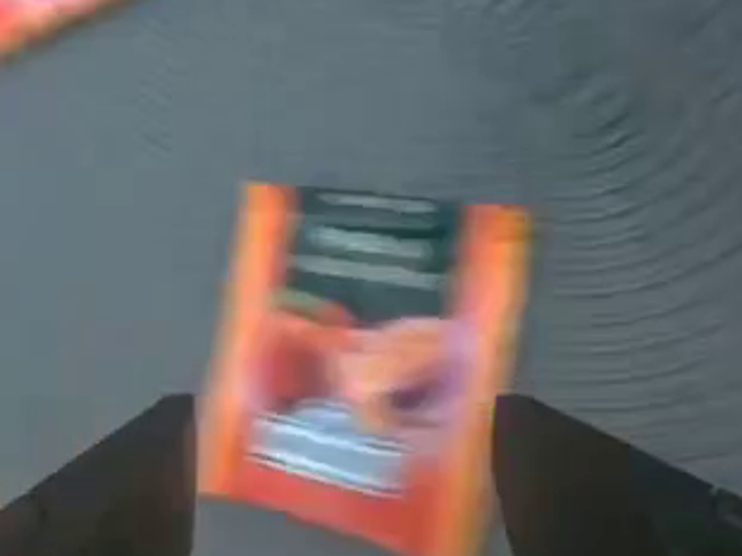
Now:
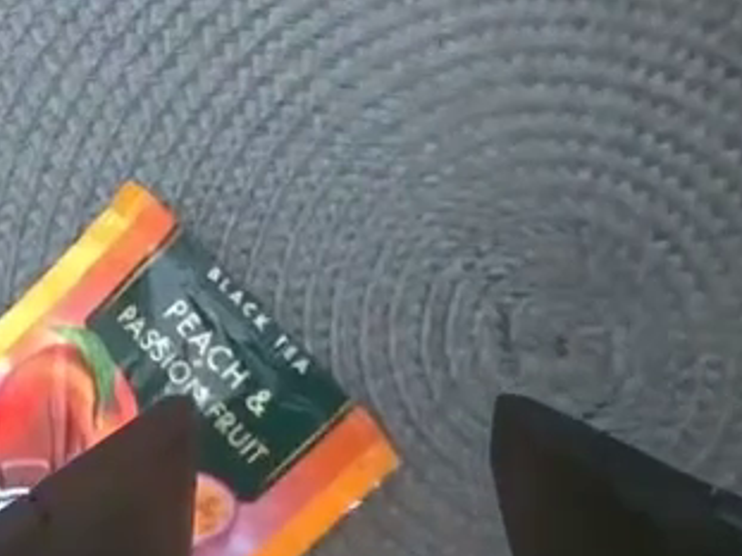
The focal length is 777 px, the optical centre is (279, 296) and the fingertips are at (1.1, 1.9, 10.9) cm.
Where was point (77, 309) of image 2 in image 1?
[270, 281]
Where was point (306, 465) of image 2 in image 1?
[470, 264]
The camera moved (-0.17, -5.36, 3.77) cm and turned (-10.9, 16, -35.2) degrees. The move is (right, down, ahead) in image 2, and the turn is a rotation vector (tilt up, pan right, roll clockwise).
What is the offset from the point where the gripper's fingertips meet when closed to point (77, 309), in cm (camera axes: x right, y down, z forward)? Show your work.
Same point in image 1: (270, 281)
Lens distortion: small
Without the rotation = (270, 281) rotated by (10.9, -16, 35.2) degrees = (115, 65)
Disparity in y = 65 - 309 = -244 px
Pixels from centre = 65 - 296 = -231 px
Depth = (focal length × move down - pixels from centre × move ahead) / disparity = (777 × (-5.36) - (-231) × 3.77) / (-244) = (-4164.72 - (-870.87)) / (-244) = -3293.85 / (-244) = 13.5 cm
Right of the camera = (x - centre x) × depth / focal length = (77 - 279) × 13.5 / 777 = -3.5 cm
Down from the camera = (y - centre y) × depth / focal length = (309 - 296) × 13.5 / 777 = 0.2 cm
Offset = (right, down, depth) - fingertips = (-3.5, 0.2, 13.5) - (1.1, 1.9, 10.9) = (-4.6, -1.7, 2.6) cm
Is that point where the fingertips would close? no
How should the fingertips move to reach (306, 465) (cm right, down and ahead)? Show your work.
Same point in image 1: (470, 264)
Lens distortion: small
Without the rotation = (470, 264) rotated by (10.9, -16, 35.2) degrees = (291, 176)
Disparity in y = 176 - 465 = -289 px
Pixels from centre = 176 - 296 = -120 px
Depth = (focal length × move down - pixels from centre × move ahead) / disparity = (777 × (-5.36) - (-120) × 3.77) / (-289) = (-4164.72 - (-452.4)) / (-289) = -3712.32 / (-289) = 12.8 cm
Right of the camera = (x - centre x) × depth / focal length = (306 - 279) × 12.8 / 777 = 0.4 cm
Down from the camera = (y - centre y) × depth / focal length = (465 - 296) × 12.8 / 777 = 2.8 cm
Offset = (right, down, depth) - fingertips = (0.4, 2.8, 12.8) - (1.1, 1.9, 10.9) = (-0.7, 0.9, 1.9) cm
Is that point where the fingertips would close? maybe
